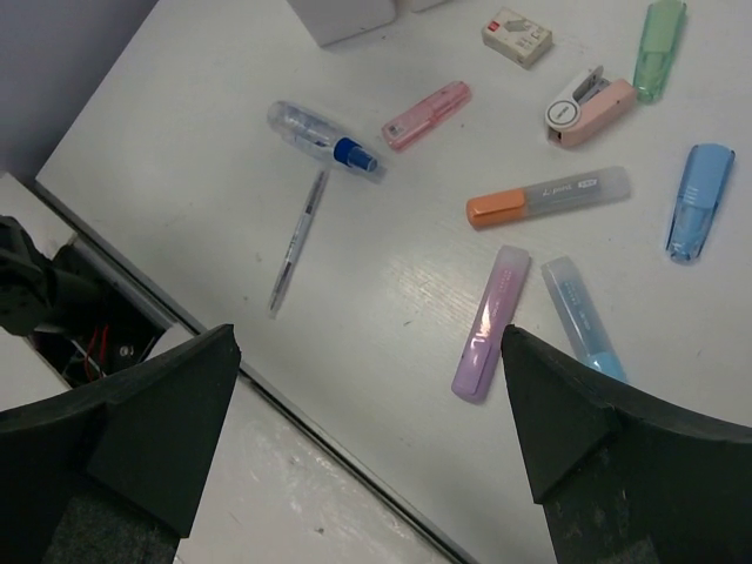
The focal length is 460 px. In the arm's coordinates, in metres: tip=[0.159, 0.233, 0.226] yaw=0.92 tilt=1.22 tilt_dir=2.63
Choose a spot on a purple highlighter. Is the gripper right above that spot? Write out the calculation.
Purple highlighter: pixel (482, 353)
Where the gripper would land: (485, 390)
Gap right in the image ~ 0.001 m
Gap up in the image ~ 0.026 m
Image right, in the arm's axes = (cos(yaw), sin(yaw)) = (cos(0.92), sin(0.92)) = (0.606, 0.796)
Image up, in the arm's axes = (-sin(yaw), cos(yaw)) = (-0.796, 0.606)
Move = gap right * image right + gap up * image up = 0.001 * (0.606, 0.796) + 0.026 * (-0.796, 0.606) = (-0.020, 0.017) m
Goal = tip + move = (0.159, 0.233) + (-0.020, 0.017) = (0.139, 0.250) m
Distance to move = sqrt((-0.020)**2 + 0.017**2) = 0.026 m
Lined up (within 0.02 m)? 0.026 >= 0.02, so no
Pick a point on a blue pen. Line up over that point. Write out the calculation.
Blue pen: pixel (593, 351)
Where the gripper would land: (485, 390)
Gap right in the image ~ 0.074 m
Gap up in the image ~ 0.021 m
Image right, in the arm's axes = (cos(yaw), sin(yaw)) = (cos(0.92), sin(0.92)) = (0.606, 0.796)
Image up, in the arm's axes = (-sin(yaw), cos(yaw)) = (-0.796, 0.606)
Move = gap right * image right + gap up * image up = 0.074 * (0.606, 0.796) + 0.021 * (-0.796, 0.606) = (0.028, 0.072) m
Goal = tip + move = (0.159, 0.233) + (0.028, 0.072) = (0.187, 0.305) m
Distance to move = sqrt(0.028**2 + 0.072**2) = 0.077 m
Lined up before moving (within 0.02 m)? 0.077 >= 0.02, so no
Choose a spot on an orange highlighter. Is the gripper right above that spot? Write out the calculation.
Orange highlighter: pixel (606, 185)
Where the gripper would land: (485, 390)
Gap right in the image ~ 0.099 m
Gap up in the image ~ 0.143 m
Image right, in the arm's axes = (cos(yaw), sin(yaw)) = (cos(0.92), sin(0.92)) = (0.606, 0.796)
Image up, in the arm's axes = (-sin(yaw), cos(yaw)) = (-0.796, 0.606)
Move = gap right * image right + gap up * image up = 0.099 * (0.606, 0.796) + 0.143 * (-0.796, 0.606) = (-0.054, 0.165) m
Goal = tip + move = (0.159, 0.233) + (-0.054, 0.165) = (0.105, 0.398) m
Distance to move = sqrt((-0.054)**2 + 0.165**2) = 0.174 m
Lined up (within 0.02 m)? 0.174 >= 0.02, so no
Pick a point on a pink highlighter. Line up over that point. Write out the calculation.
Pink highlighter: pixel (442, 105)
Where the gripper would land: (485, 390)
Gap right in the image ~ -0.020 m
Gap up in the image ~ 0.245 m
Image right, in the arm's axes = (cos(yaw), sin(yaw)) = (cos(0.92), sin(0.92)) = (0.606, 0.796)
Image up, in the arm's axes = (-sin(yaw), cos(yaw)) = (-0.796, 0.606)
Move = gap right * image right + gap up * image up = -0.020 * (0.606, 0.796) + 0.245 * (-0.796, 0.606) = (-0.207, 0.133) m
Goal = tip + move = (0.159, 0.233) + (-0.207, 0.133) = (-0.048, 0.366) m
Distance to move = sqrt((-0.207)**2 + 0.133**2) = 0.246 m
Lined up before moving (within 0.02 m)? 0.246 >= 0.02, so no
